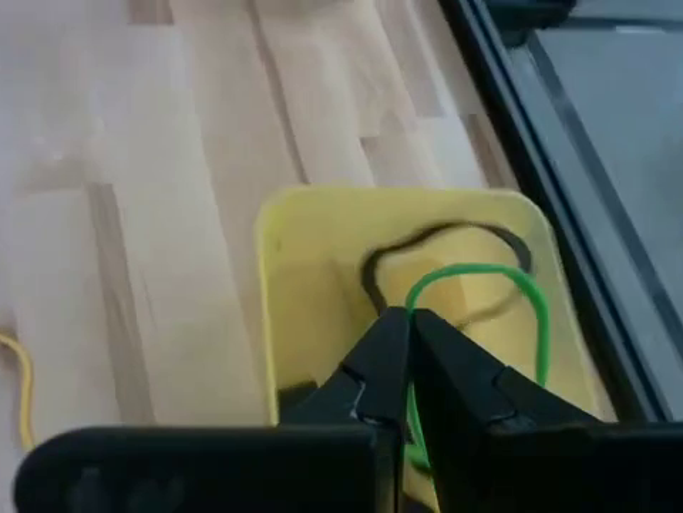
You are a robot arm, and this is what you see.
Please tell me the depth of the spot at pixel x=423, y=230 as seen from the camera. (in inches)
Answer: 8.6 in from the camera.
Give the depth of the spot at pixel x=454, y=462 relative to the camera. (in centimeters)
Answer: Estimated at 7.1 cm.
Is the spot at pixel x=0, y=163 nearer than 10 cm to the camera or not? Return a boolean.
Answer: false
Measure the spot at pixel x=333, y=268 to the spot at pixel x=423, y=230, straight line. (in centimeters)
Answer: About 4.9 cm.
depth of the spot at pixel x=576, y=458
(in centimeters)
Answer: Its depth is about 3.6 cm.
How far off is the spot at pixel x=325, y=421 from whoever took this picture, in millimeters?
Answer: Close to 60 mm.
